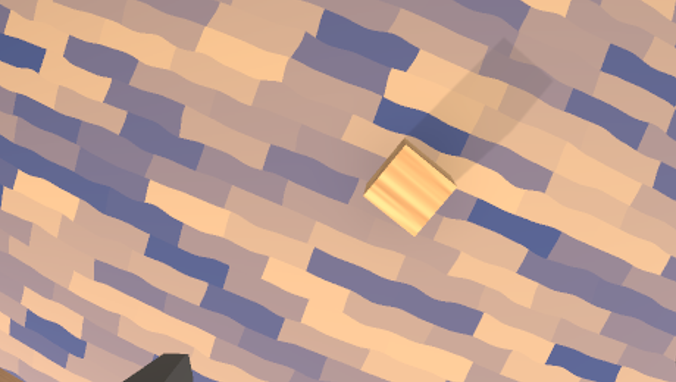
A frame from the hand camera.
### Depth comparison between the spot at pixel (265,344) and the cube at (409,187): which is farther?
The spot at pixel (265,344).

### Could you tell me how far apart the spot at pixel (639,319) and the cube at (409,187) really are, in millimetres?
Around 195 millimetres.

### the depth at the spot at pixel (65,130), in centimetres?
Around 35.6 centimetres.

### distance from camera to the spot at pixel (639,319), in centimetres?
Around 34.3 centimetres.

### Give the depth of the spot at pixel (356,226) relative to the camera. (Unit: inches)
Around 13.8 inches.

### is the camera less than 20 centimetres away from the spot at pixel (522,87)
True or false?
False.

